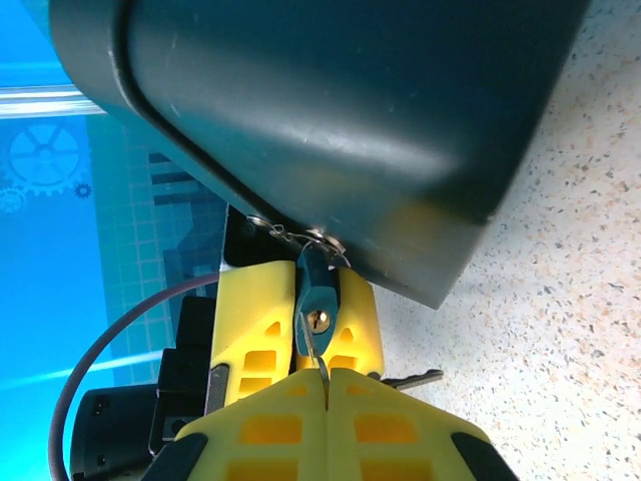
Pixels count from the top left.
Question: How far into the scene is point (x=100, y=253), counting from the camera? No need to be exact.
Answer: 29 in

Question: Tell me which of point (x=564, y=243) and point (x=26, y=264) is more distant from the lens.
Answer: Point (x=26, y=264)

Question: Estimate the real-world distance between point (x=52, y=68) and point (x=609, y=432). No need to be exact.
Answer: 34 in

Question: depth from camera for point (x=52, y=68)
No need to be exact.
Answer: 27 in

